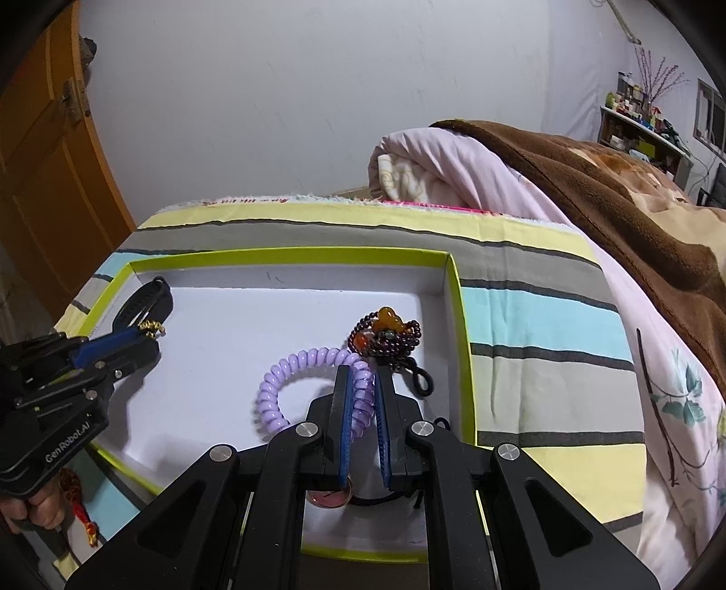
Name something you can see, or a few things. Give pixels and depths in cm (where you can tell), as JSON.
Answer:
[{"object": "pink round charm", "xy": [329, 496], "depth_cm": 9.3}, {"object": "purple spiral hair tie", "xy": [281, 376]}, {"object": "red knotted charm", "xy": [80, 508]}, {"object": "amber gourd", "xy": [386, 318], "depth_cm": 13.3}]

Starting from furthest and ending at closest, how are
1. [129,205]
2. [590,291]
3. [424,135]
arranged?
1. [129,205]
2. [424,135]
3. [590,291]

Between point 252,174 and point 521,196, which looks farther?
point 252,174

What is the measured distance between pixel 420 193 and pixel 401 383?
381 mm

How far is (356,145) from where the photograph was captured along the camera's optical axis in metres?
1.054

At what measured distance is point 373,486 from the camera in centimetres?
10.3

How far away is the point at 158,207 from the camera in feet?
3.224

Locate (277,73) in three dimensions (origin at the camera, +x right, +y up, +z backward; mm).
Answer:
(-316, 869, -748)

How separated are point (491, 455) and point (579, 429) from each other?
0.285 ft

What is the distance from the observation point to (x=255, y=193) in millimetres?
1098

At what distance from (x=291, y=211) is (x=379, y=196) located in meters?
0.328

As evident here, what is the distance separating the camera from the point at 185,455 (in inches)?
4.44

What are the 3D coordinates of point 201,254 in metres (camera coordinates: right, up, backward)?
(-0.118, 0.037, -0.180)

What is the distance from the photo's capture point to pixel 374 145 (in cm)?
107.0

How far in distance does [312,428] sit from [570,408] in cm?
13.0

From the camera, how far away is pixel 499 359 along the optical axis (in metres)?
0.139

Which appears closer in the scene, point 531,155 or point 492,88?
point 531,155

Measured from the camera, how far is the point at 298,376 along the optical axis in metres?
0.144
